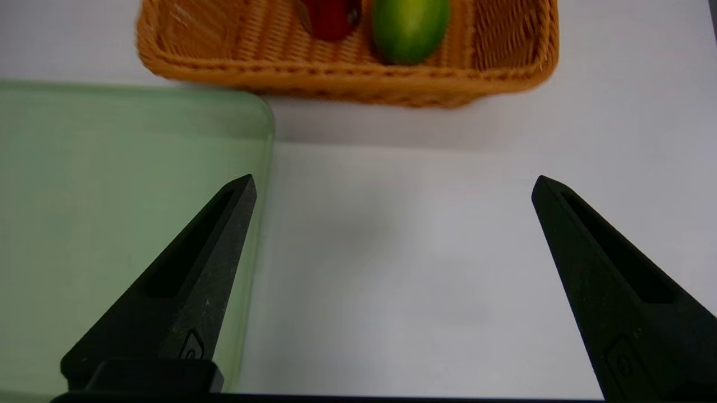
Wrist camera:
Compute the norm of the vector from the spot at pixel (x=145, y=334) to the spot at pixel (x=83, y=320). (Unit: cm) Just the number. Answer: 30.0
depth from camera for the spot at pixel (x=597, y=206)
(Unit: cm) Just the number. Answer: 30.4
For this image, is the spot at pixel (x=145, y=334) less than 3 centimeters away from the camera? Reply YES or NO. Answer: NO
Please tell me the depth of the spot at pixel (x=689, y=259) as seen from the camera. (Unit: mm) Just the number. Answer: 290
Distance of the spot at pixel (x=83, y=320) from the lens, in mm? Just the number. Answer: 289
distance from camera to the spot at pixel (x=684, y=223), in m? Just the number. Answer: 0.298
